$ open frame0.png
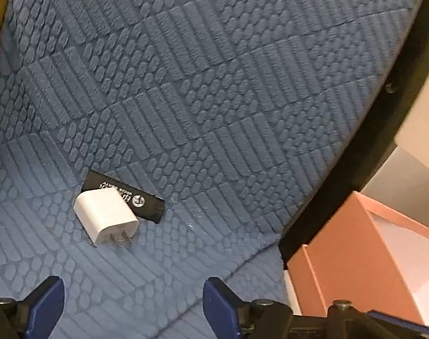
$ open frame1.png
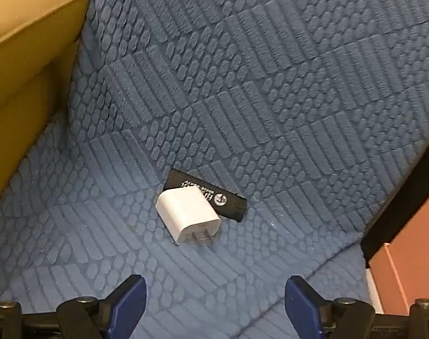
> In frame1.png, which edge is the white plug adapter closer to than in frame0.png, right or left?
Right
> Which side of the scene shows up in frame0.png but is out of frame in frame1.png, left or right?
Right
